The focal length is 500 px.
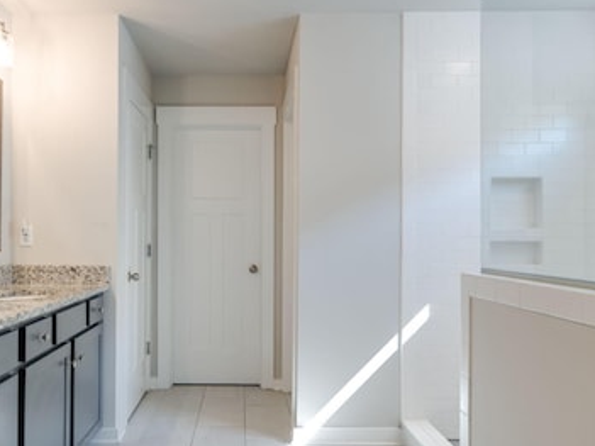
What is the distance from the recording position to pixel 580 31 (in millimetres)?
1633

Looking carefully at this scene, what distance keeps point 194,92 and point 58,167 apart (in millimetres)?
1408

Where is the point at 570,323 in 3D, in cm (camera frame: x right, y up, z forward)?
(69, -26, 139)

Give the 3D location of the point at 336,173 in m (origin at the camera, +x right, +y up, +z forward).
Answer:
(0.20, 0.27, 2.81)

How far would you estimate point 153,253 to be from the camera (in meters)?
3.58

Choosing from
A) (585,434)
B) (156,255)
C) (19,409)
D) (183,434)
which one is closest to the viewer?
(585,434)

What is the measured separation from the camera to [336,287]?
2.78 metres

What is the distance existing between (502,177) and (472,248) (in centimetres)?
103

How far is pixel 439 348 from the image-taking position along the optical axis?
284 cm

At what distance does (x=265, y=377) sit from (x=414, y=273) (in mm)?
1488

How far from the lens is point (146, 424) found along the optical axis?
284 cm

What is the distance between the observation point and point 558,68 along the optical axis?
1707 mm

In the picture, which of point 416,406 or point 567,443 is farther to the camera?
point 416,406

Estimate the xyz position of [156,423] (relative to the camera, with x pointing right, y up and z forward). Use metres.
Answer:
(-0.85, -1.19, 2.88)

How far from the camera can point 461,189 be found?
2.90m

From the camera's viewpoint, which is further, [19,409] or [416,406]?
[416,406]

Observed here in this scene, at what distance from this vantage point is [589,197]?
1523 millimetres

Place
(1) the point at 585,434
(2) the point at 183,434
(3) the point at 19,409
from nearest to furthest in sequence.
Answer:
(1) the point at 585,434 < (3) the point at 19,409 < (2) the point at 183,434

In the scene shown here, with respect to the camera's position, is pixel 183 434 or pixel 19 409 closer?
pixel 19 409

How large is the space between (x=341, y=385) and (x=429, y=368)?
488 mm

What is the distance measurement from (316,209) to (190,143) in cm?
138

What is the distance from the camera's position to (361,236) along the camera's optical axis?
9.20 feet

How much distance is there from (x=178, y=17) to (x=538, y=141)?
195 centimetres
